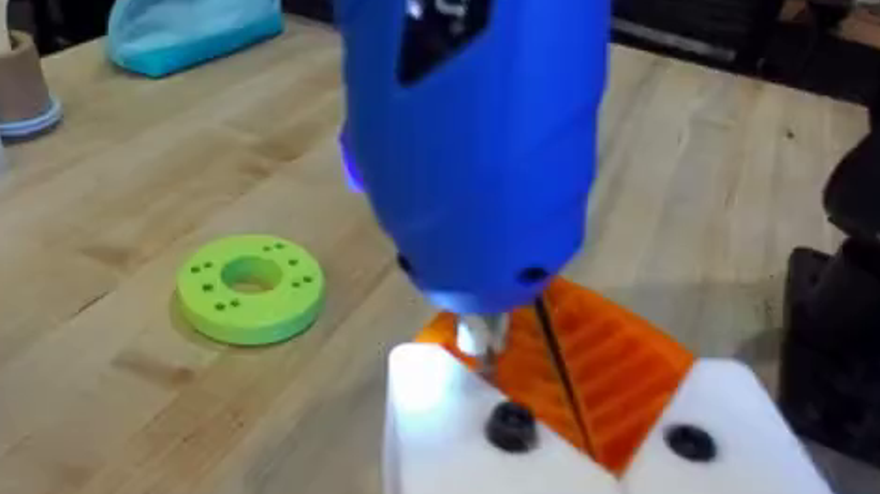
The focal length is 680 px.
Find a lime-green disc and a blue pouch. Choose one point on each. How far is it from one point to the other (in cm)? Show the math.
Lime-green disc: pixel (248, 279), depth ≈ 43.4 cm
Blue pouch: pixel (199, 4), depth ≈ 69.5 cm
Gap in the image plane ≈ 29.0 cm
Depth gap = 69.5 − 43.4 = 26.1 cm
Straight-line distance = √(gap in the image plane² + depth gap²) = √(29.0² + 26.1²) = 39.0 cm
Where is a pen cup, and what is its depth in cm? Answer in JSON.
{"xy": [2, 75], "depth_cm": 52.6}
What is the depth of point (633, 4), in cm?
162.9
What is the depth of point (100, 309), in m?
0.409
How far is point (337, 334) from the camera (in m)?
0.410
